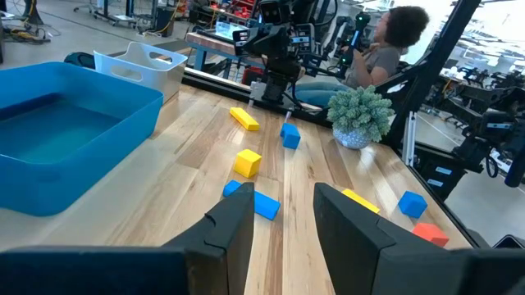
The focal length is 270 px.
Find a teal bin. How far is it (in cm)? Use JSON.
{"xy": [79, 115], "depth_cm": 42.7}
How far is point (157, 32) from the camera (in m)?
4.672
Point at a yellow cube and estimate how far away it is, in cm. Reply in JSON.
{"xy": [248, 159], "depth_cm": 40.9}
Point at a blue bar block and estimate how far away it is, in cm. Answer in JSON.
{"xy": [267, 205], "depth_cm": 34.5}
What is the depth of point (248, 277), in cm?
26.0
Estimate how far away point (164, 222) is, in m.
0.289
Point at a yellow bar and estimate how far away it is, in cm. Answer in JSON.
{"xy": [239, 114], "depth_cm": 60.1}
